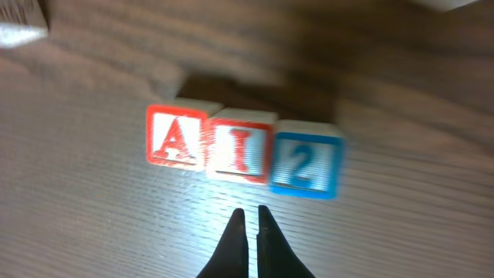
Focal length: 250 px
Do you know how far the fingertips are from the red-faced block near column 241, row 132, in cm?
4.1 cm
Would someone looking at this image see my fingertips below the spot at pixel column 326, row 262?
no
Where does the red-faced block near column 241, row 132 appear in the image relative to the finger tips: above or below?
above
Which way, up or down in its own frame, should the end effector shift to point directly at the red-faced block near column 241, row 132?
up
